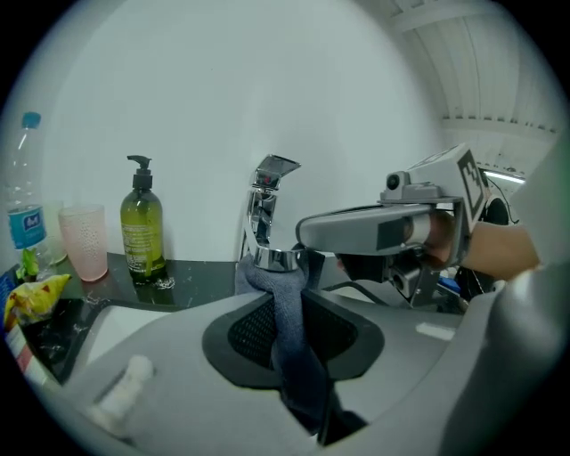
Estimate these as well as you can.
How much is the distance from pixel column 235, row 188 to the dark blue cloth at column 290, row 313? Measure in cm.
22 centimetres
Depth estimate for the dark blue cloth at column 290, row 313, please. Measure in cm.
8 centimetres
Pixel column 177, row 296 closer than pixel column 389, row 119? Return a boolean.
true
